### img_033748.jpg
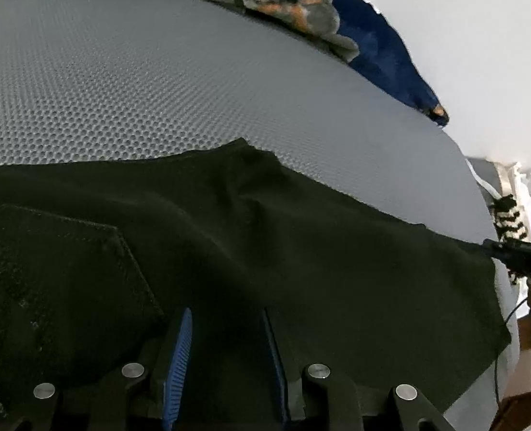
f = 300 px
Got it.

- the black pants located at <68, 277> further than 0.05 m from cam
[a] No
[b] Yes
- b
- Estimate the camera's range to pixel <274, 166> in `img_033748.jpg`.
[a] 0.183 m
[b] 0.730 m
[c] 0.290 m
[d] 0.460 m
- a
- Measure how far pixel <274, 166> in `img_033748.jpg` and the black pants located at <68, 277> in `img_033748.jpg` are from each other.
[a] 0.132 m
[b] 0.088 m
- a
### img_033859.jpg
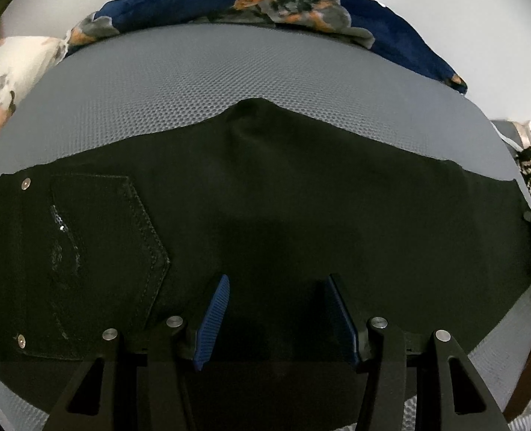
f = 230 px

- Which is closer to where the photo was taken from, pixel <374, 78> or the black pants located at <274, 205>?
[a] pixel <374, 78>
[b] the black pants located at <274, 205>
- b
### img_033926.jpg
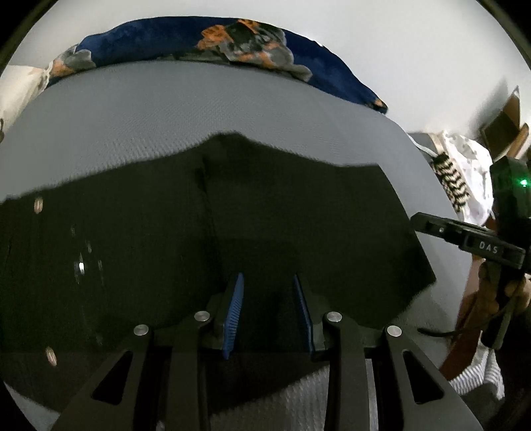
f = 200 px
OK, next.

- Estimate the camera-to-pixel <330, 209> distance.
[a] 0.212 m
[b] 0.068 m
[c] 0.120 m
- a
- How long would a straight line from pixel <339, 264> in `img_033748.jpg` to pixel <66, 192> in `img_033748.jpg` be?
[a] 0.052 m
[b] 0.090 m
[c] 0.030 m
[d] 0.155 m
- d
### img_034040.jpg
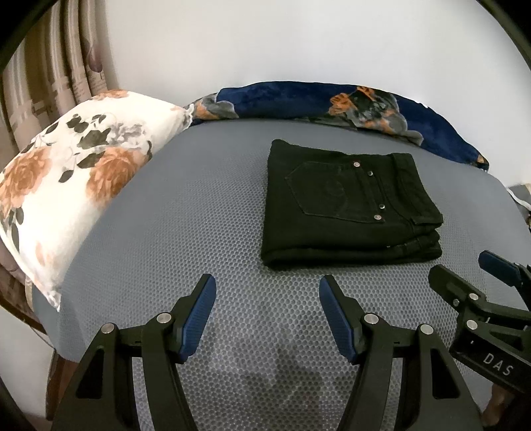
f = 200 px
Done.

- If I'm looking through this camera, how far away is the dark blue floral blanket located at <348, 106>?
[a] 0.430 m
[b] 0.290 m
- a
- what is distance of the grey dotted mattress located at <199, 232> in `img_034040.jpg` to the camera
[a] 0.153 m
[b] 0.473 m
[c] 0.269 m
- c
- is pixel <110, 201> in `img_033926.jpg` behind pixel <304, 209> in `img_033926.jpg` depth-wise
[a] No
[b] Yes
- a
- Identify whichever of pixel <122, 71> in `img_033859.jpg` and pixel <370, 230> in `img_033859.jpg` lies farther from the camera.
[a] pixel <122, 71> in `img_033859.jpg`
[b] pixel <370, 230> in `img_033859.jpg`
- a
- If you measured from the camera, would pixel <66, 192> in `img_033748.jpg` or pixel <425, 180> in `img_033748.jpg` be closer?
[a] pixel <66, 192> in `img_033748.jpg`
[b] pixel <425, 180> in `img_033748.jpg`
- a
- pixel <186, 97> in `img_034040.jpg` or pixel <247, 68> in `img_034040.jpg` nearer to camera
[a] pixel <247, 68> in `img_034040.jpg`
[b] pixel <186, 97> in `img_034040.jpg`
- a
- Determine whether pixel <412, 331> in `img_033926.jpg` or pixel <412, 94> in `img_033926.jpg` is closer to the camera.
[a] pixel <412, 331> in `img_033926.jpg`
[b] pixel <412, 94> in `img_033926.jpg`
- a
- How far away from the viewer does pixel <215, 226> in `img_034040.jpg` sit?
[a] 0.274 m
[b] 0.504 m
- a
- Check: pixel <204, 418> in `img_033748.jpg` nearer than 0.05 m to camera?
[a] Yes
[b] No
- b
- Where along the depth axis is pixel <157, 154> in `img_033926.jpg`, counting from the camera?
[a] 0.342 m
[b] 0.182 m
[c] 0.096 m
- b
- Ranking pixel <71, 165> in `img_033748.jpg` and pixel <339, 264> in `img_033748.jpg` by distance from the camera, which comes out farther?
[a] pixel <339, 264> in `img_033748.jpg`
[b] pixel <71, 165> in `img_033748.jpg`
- a
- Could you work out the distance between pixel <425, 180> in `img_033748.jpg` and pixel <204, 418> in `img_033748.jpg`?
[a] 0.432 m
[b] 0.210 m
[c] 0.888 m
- a
